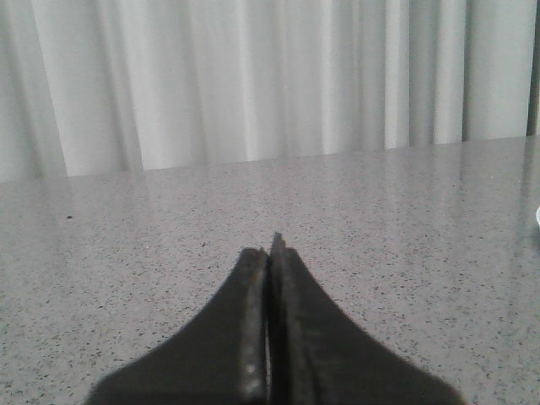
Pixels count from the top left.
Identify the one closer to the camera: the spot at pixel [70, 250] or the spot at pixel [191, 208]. spot at pixel [70, 250]
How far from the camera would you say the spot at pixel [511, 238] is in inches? 14.3
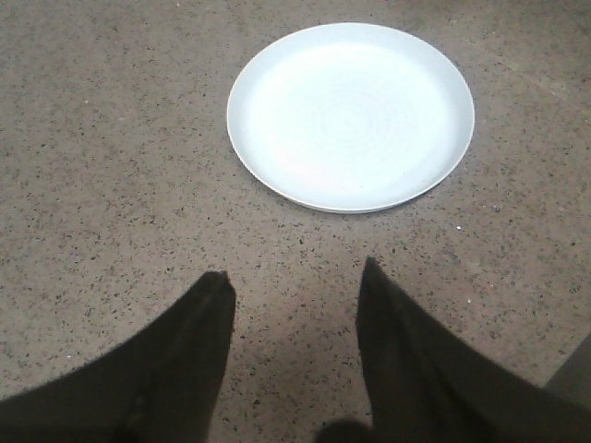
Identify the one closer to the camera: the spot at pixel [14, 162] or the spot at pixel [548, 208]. spot at pixel [548, 208]
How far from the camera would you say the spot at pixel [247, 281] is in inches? 11.6
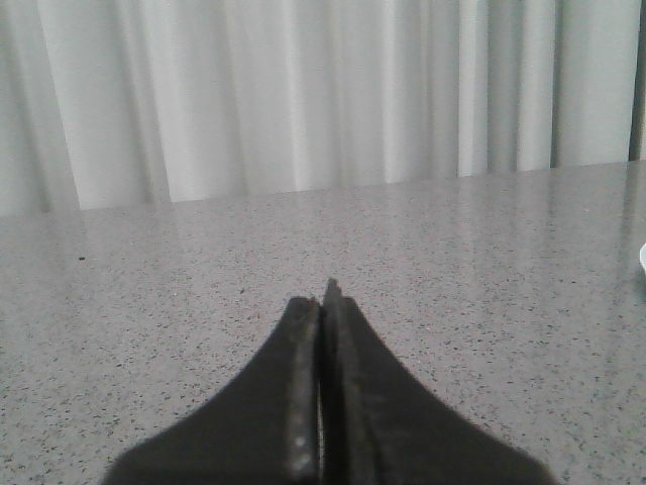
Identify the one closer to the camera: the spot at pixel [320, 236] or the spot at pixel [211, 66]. spot at pixel [320, 236]
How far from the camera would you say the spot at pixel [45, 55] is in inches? 25.3
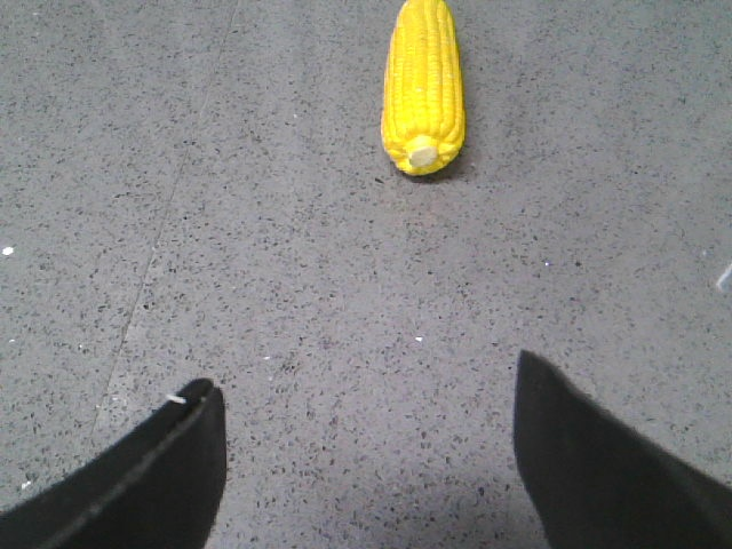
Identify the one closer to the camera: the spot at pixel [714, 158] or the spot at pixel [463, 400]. spot at pixel [463, 400]
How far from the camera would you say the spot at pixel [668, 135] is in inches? 14.8
